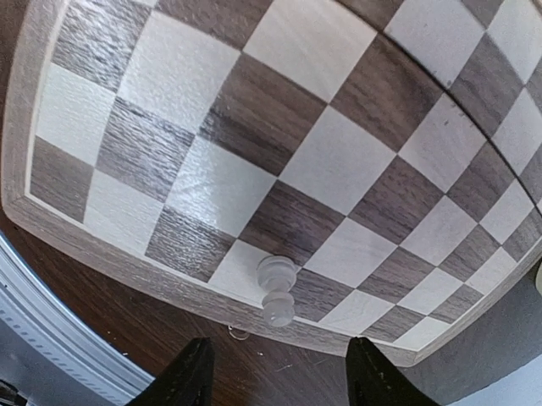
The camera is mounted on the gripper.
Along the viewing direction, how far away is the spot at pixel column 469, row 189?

about 0.101 meters

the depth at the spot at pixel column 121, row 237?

about 0.108 meters

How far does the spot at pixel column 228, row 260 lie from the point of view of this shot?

about 0.115 meters

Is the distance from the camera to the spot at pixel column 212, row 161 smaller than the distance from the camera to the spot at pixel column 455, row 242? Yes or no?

yes

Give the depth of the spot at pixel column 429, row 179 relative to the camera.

about 0.098 meters

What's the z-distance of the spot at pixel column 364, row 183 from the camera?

about 0.099 meters

